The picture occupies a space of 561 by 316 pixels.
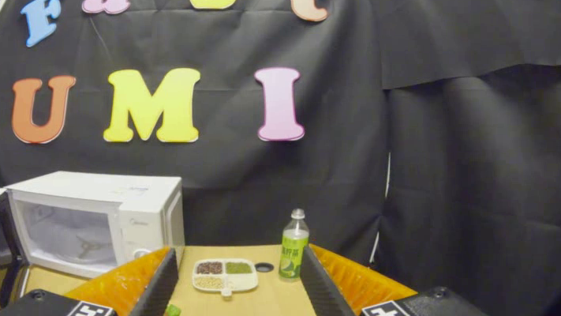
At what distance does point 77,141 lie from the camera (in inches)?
26.61

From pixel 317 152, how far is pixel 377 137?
10.26 inches

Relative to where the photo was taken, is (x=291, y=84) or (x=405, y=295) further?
(x=291, y=84)

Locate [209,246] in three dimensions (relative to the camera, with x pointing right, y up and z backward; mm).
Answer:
(-241, -360, -822)

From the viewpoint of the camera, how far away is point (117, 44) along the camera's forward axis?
0.69 meters

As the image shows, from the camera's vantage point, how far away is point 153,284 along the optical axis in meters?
0.09

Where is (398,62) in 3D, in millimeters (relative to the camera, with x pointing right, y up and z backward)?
(480, 407, -840)

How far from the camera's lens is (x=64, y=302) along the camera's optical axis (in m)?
0.05

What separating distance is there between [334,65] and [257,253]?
811mm

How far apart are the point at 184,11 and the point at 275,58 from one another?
1.361 ft

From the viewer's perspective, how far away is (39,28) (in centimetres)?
53.6

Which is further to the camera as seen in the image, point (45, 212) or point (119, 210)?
point (45, 212)

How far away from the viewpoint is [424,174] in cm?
76.1

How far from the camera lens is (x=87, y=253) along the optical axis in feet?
1.51

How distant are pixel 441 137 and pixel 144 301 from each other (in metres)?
0.85

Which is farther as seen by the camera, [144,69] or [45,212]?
[144,69]

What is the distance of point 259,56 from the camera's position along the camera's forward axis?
84.5 centimetres

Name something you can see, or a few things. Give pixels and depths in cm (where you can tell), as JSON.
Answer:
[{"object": "divided dish", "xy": [224, 274], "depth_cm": 56.3}, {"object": "microwave", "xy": [94, 221]}, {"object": "green bottle", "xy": [293, 245], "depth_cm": 55.4}]
